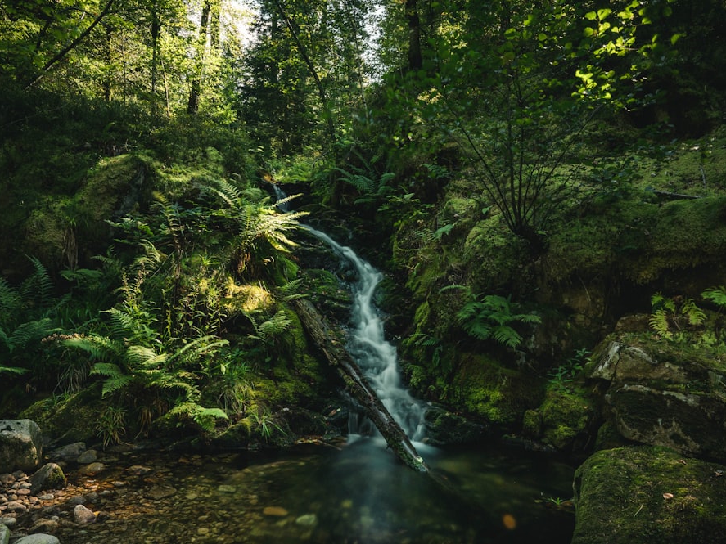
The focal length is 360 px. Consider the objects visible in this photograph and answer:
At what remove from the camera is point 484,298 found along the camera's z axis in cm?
516

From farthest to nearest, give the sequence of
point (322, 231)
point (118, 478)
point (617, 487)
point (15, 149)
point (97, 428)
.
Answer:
point (322, 231)
point (15, 149)
point (97, 428)
point (118, 478)
point (617, 487)

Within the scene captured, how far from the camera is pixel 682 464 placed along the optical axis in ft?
9.78

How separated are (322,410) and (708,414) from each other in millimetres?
4207

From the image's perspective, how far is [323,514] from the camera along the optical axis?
3218 mm

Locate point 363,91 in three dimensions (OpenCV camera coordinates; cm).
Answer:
(-2, -635, 1257)

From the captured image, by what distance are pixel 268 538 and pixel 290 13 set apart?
15.1m

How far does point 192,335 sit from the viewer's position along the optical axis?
4846 millimetres

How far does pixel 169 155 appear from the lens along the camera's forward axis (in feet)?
23.3

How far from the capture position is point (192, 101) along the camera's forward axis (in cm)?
1109

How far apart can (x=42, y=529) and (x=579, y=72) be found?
634 cm

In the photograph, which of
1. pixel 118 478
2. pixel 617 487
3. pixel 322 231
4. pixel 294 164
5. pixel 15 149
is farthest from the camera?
pixel 294 164

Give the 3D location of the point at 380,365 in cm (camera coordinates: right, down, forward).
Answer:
(28, 158, 608)

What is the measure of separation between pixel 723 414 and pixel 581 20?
4224 mm

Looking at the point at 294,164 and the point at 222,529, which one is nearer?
the point at 222,529

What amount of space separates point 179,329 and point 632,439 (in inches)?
213

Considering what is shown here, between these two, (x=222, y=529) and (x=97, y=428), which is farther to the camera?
(x=97, y=428)

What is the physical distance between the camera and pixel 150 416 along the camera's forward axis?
414cm

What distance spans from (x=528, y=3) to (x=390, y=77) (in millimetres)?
4195

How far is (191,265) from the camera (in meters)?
5.33

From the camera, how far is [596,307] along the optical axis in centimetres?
499

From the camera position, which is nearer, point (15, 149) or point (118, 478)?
point (118, 478)

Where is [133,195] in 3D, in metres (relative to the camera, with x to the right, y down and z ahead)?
(-4.01, -1.34, 6.13)
